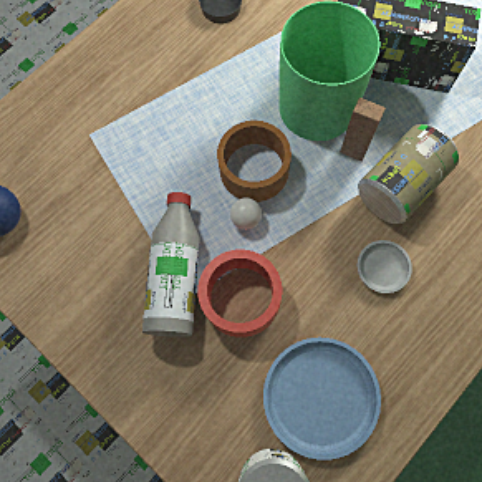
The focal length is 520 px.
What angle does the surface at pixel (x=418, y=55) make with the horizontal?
approximately 90 deg

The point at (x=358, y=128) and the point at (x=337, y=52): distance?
approximately 12.8 cm

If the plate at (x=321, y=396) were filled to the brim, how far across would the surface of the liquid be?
approximately 12.5 cm

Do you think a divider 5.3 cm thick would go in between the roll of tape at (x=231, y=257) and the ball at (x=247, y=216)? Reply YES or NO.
NO

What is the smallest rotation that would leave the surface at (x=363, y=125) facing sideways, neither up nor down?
approximately 1 deg

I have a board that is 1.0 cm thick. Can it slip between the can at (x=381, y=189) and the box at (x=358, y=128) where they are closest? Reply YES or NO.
YES

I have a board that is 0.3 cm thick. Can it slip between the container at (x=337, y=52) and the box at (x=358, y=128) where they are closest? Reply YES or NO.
YES

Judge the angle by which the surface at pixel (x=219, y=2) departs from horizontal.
approximately 0 deg

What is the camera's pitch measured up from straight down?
approximately 17 deg

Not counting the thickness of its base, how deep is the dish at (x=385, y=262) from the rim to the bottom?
approximately 0.8 cm

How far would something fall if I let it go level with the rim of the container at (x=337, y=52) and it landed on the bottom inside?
approximately 13.1 cm

